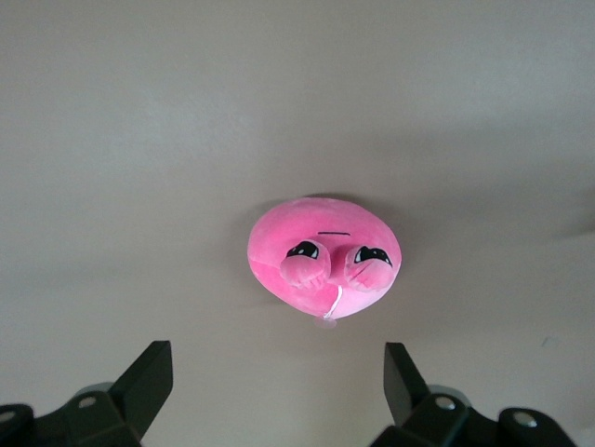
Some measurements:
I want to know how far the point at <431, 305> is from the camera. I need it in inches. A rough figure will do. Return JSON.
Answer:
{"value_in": 22}
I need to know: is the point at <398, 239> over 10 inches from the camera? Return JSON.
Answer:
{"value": true}
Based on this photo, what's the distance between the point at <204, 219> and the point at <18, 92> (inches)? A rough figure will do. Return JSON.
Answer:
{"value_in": 12}
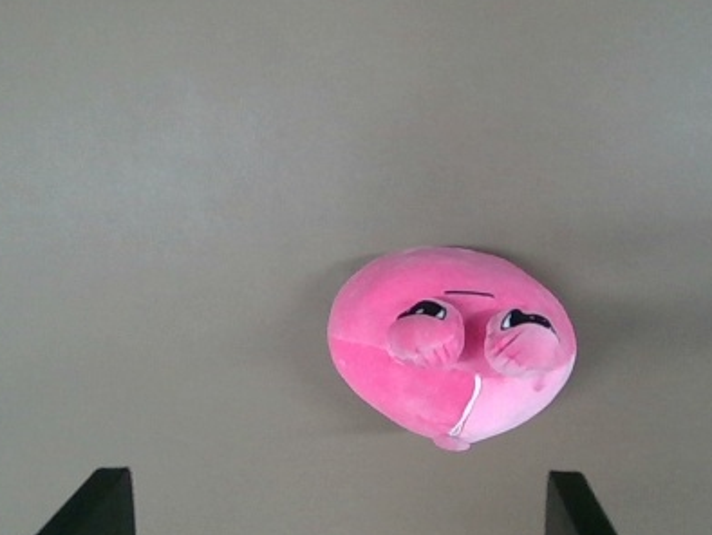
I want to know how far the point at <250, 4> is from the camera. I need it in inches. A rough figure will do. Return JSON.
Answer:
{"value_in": 24}
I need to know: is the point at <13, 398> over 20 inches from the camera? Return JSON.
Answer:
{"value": true}
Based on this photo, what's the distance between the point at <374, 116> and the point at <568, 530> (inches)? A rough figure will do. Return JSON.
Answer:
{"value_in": 20}
